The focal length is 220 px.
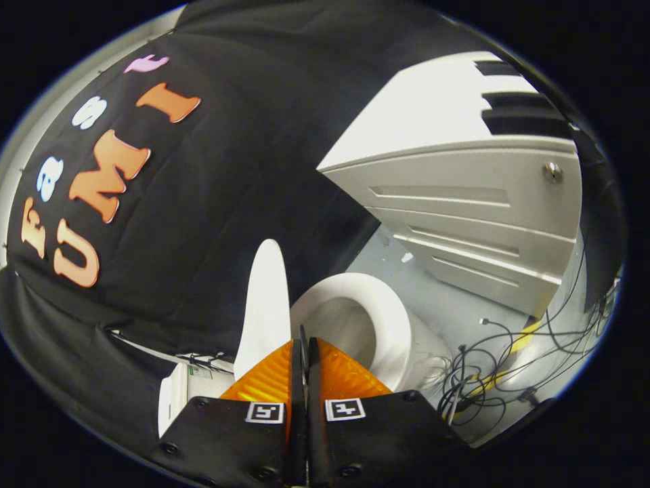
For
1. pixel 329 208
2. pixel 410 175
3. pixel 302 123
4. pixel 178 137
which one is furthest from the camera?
pixel 329 208

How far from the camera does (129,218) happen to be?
719 mm

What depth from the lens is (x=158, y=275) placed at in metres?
0.874

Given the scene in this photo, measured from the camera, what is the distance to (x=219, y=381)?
1.520ft

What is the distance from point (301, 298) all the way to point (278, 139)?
842 mm

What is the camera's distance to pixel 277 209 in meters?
1.060

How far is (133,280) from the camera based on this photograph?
31.71 inches

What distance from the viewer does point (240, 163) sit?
90.1 centimetres

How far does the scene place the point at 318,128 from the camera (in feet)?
3.262

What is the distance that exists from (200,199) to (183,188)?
10.1cm

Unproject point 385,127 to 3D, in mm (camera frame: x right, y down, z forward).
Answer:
(96, -202, 284)

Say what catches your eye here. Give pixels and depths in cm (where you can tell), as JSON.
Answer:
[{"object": "cables", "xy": [493, 366]}, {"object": "toilet bowl", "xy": [384, 318], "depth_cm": 34.5}, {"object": "raised lid", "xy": [264, 305]}, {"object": "tank", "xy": [181, 393], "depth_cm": 33.6}]

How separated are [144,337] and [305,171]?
1513mm

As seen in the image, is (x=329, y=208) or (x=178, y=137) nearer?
(x=178, y=137)

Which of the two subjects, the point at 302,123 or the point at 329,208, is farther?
the point at 329,208

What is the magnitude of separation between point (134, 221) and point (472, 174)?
116.3 cm

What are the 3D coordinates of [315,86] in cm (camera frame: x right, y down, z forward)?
(-2.1, -95.2, 88.0)

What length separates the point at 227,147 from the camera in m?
0.848
